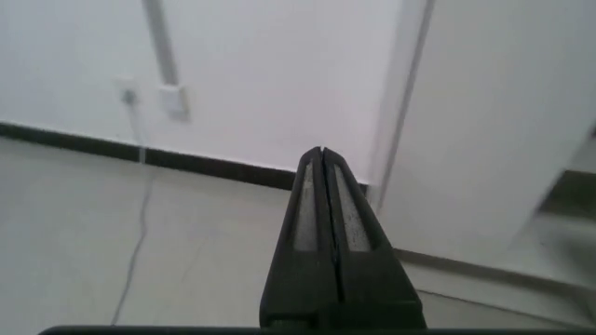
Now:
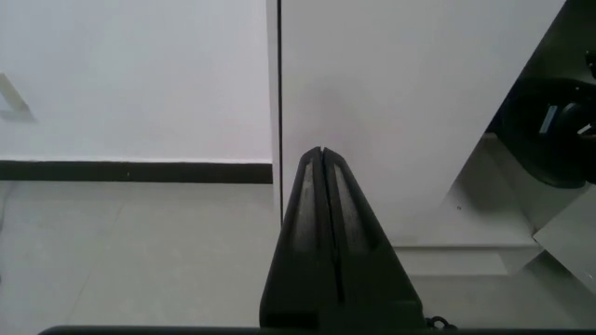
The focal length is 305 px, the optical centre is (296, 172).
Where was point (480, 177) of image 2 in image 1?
[561, 220]
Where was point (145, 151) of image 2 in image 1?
[262, 156]
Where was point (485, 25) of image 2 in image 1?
[573, 75]
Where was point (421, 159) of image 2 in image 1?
[509, 177]
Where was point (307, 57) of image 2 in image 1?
[434, 86]
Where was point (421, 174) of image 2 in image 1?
[507, 191]
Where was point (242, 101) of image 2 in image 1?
[350, 126]
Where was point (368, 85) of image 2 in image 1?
[474, 111]
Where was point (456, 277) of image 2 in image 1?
[530, 316]
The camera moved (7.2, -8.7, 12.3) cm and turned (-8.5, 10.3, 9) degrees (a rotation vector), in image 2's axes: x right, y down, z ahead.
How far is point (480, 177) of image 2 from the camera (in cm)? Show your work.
Match in image 1: (561, 220)
Lens distortion: small
Without the rotation = (561, 220) rotated by (8.5, -10.3, -9) degrees = (477, 139)
Disparity in y = 139 - 177 = -38 px
Pixels from centre = 139 - 172 = -33 px
Depth = (focal length * move down - pixels from centre * move ahead) / disparity = (305 * (-8.7) - (-33) * 12.3) / (-38) = (-2653.5 - (-405.9)) / (-38) = -2247.6 / (-38) = 59.1 cm
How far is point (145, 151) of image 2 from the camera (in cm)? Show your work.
Match in image 1: (262, 156)
Lens distortion: small
Without the rotation = (262, 156) rotated by (8.5, -10.3, -9) degrees = (198, 119)
Disparity in x = 198 - 145 = 53 px
Pixels from centre = 198 - 296 = -98 px
Depth = (focal length * move right - pixels from centre * move ahead) / disparity = (305 * 7.2 - (-98) * 12.3) / 53 = (2196 - (-1205.4)) / 53 = 3401.4 / 53 = 64.2 cm
